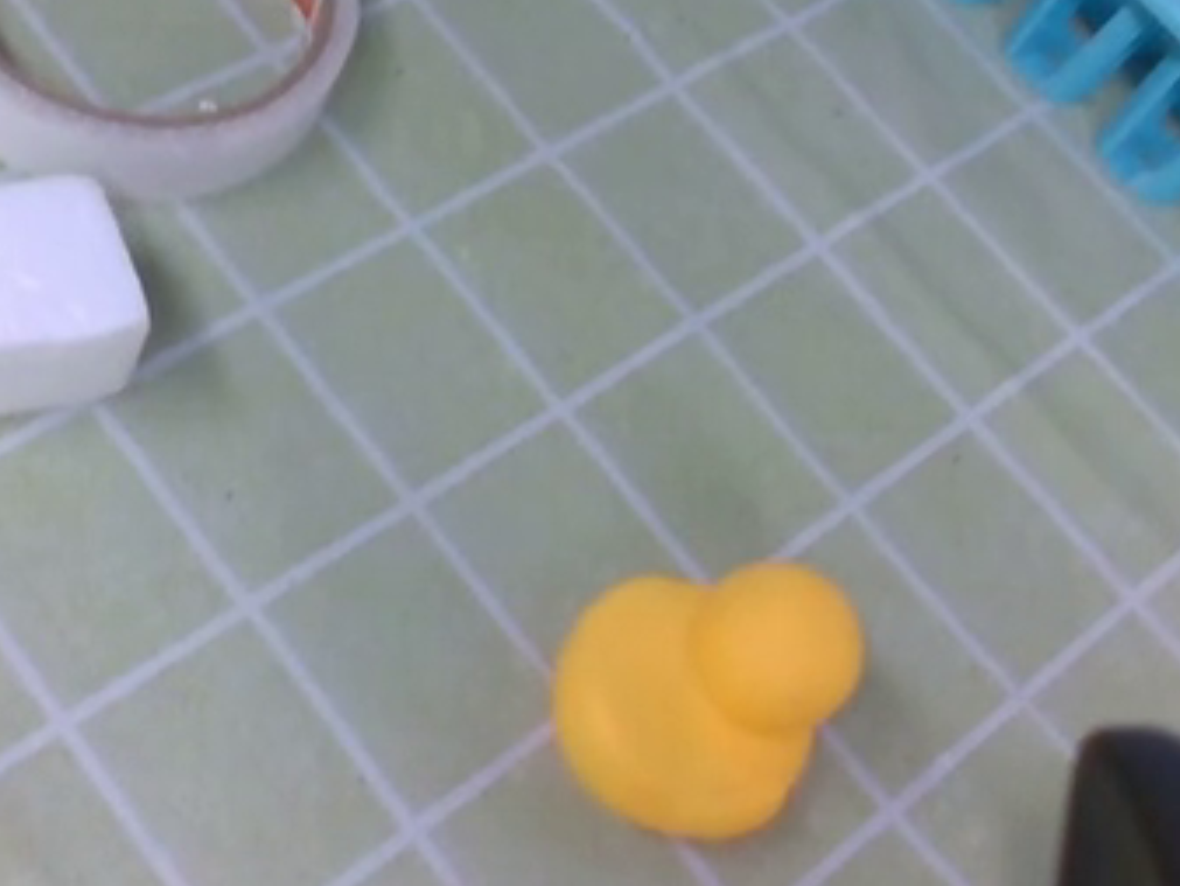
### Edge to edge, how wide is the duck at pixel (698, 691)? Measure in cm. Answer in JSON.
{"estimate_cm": 5.1}

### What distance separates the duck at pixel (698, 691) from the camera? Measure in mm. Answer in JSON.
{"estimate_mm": 366}

